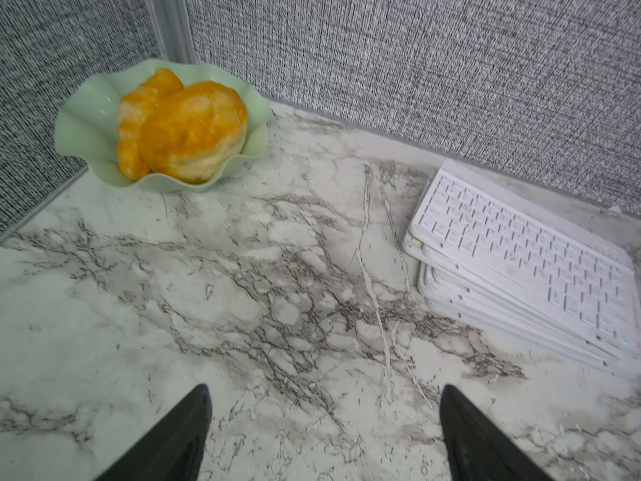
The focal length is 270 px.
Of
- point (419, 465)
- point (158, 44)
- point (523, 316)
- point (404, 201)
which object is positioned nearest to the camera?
point (419, 465)

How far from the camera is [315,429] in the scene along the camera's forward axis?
217 millimetres

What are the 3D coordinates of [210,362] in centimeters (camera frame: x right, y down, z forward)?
(-9.4, 9.9, 23.1)

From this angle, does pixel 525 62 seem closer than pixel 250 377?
No

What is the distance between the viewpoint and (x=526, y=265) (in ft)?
1.00

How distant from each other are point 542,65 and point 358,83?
26.0 centimetres

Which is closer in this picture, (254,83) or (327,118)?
(327,118)

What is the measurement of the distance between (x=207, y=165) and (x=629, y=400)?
495 mm

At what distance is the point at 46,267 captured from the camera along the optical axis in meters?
0.25

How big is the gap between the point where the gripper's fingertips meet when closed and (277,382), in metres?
0.15

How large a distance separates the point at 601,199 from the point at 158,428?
0.69 metres

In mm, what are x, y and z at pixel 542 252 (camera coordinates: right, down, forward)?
(262, 13, 319)

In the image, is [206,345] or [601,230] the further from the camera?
[601,230]

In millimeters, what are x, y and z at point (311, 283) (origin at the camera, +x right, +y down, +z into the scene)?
(-10, 44, 288)

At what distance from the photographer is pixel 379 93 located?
1.527 feet

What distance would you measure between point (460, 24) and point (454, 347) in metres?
0.40

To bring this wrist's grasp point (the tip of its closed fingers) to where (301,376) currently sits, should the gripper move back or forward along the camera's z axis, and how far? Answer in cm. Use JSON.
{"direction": "forward", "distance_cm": 14.1}

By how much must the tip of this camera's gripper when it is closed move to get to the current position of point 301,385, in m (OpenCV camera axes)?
(-0.017, 0.066, 0.138)

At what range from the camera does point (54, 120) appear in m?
0.34

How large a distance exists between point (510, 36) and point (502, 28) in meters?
0.01

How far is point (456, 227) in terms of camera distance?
1.039 feet

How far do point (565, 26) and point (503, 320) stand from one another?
36.1 cm

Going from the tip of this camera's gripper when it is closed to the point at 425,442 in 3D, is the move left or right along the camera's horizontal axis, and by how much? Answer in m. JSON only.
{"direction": "right", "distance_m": 0.089}

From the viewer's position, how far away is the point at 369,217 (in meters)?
0.35

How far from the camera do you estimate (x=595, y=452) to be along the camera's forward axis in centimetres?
24.1

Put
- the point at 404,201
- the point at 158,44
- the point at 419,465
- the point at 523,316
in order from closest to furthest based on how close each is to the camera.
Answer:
the point at 419,465 → the point at 523,316 → the point at 404,201 → the point at 158,44

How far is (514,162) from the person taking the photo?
1.560 ft
